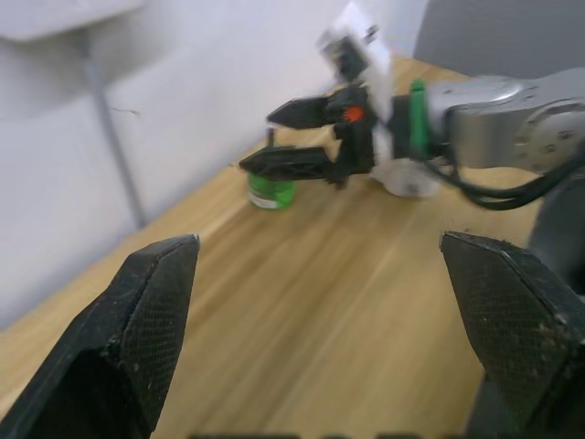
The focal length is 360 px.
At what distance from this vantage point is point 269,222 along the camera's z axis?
1.115ft

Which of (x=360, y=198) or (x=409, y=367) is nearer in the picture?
(x=409, y=367)

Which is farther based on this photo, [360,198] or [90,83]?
[360,198]

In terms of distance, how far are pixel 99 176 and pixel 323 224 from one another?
0.192m

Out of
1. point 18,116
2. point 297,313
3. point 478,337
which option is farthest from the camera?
point 297,313

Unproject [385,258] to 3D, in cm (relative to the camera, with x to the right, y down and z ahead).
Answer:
(8.4, 3.6, 31.2)

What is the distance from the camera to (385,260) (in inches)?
12.23

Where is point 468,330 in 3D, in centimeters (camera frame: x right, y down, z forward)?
(4.5, 2.9, 8.9)

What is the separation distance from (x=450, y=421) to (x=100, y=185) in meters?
0.302

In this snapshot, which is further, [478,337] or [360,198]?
[360,198]

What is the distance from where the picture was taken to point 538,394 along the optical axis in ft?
0.210

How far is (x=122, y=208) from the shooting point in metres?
0.314

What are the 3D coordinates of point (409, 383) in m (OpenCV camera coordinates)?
(0.082, 0.114, 0.242)

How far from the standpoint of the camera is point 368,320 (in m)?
0.273

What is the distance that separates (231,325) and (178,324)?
195mm

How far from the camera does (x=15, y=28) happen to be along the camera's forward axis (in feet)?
0.568

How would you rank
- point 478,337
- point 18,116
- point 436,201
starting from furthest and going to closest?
point 436,201, point 18,116, point 478,337

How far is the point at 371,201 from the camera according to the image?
0.358 meters

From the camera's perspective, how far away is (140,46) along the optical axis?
0.841 ft

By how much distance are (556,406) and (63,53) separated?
0.272 meters

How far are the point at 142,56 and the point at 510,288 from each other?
276 mm

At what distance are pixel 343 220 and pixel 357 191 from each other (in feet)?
0.147

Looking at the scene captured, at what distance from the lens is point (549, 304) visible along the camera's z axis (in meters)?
0.064
